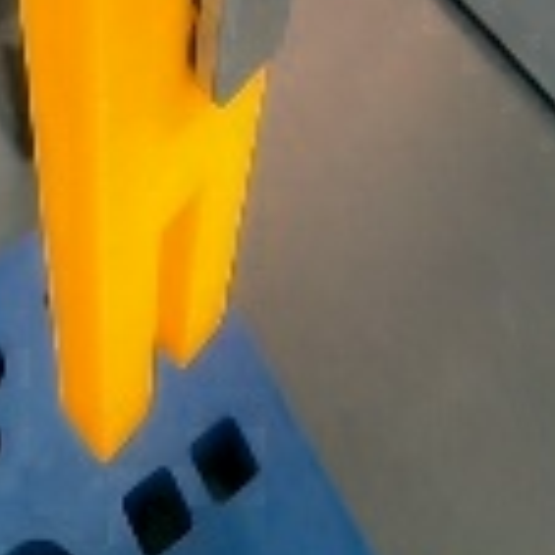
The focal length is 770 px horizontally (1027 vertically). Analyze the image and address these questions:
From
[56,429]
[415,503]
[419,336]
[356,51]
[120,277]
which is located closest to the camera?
[120,277]

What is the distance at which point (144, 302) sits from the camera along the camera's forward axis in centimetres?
18.4

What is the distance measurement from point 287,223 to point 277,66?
0.088 meters

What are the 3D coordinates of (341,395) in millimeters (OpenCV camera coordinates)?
(30, 43, 404)

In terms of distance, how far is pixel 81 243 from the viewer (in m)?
0.156

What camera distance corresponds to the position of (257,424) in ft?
1.113

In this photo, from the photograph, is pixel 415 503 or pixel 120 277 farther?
pixel 415 503

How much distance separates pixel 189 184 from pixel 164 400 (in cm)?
17.9

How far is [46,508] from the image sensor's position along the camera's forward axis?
31.1 centimetres

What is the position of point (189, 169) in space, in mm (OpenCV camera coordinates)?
(-19, -17, 164)

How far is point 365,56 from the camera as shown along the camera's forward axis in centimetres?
49.3

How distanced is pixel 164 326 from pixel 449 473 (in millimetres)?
217

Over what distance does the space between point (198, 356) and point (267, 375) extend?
0.101 ft

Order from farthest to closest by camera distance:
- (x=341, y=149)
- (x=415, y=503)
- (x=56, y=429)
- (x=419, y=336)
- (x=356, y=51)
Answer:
1. (x=356, y=51)
2. (x=341, y=149)
3. (x=419, y=336)
4. (x=415, y=503)
5. (x=56, y=429)

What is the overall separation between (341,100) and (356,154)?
0.103ft

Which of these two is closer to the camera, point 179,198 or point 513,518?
point 179,198

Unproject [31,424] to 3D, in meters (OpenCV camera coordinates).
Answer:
(-0.104, 0.048, 0.323)

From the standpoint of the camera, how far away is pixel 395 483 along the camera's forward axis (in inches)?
15.39

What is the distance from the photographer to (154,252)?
0.173 m

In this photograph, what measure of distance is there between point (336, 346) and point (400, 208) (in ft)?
0.255

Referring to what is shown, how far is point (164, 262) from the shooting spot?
20.0 centimetres

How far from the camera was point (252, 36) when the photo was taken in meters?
0.138

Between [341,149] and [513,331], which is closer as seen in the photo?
[513,331]
